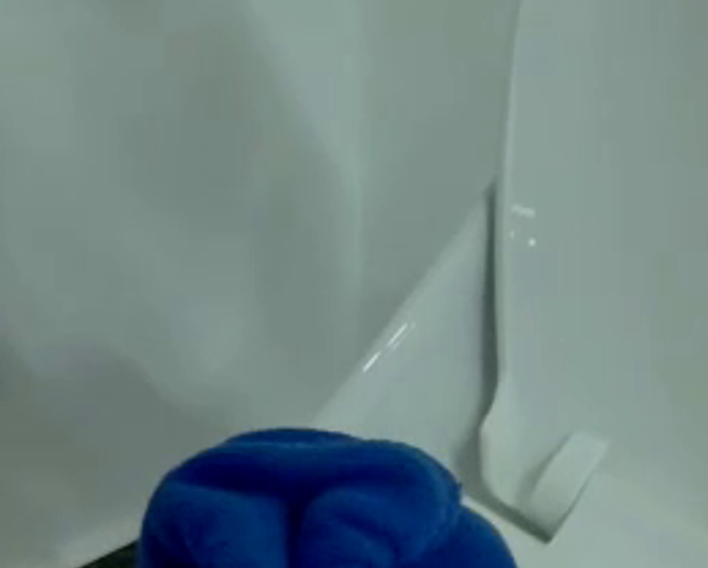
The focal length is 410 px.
Tell me the distance from the viewpoint to the spot at (x=252, y=320). (Unit: mm)
Answer: 564 mm
Of the spot at (x=416, y=531) and the spot at (x=542, y=320), which lies nearer to the camera?
Answer: the spot at (x=416, y=531)
Distance, the spot at (x=416, y=531) to the spot at (x=252, y=320)? (Unit: mm)
Answer: 502 mm
